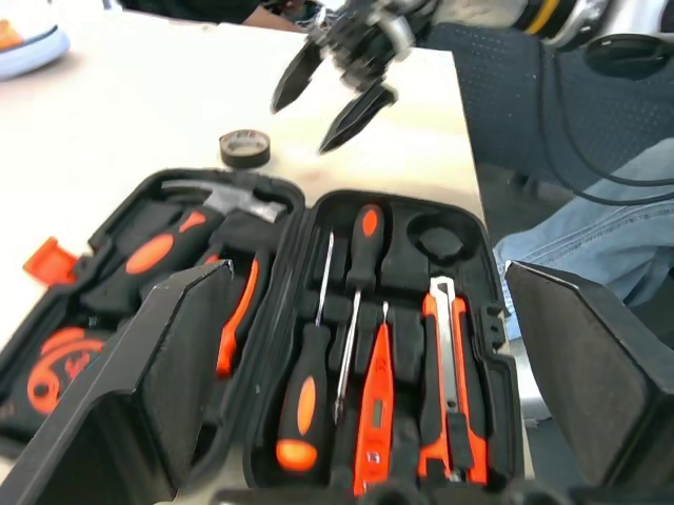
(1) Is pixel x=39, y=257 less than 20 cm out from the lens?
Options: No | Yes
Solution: No
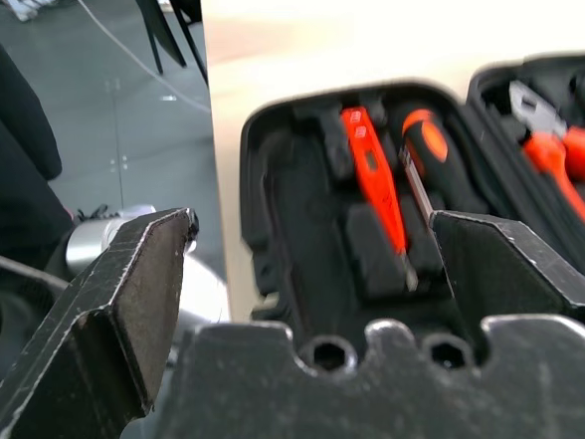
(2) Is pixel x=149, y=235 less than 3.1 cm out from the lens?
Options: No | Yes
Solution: No
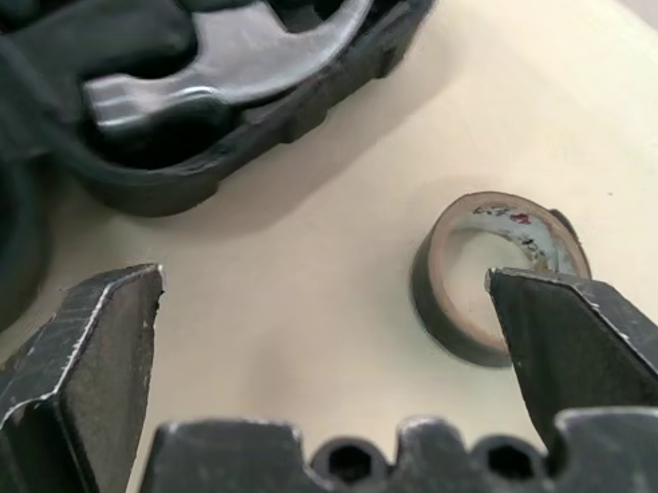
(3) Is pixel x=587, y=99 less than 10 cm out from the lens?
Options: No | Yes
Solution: No
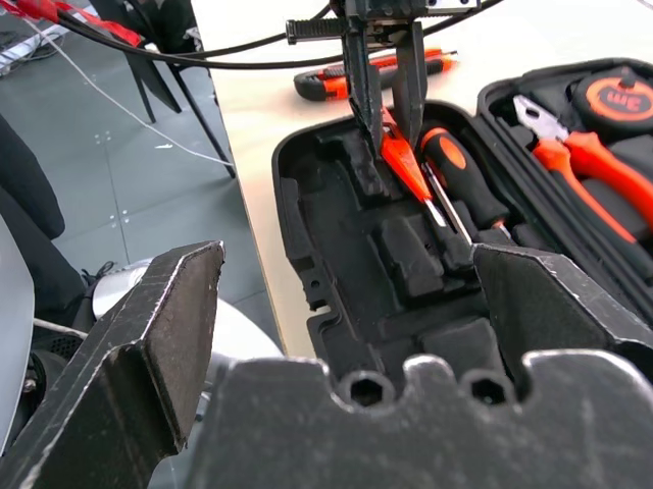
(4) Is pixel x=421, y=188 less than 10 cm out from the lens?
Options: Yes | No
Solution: No
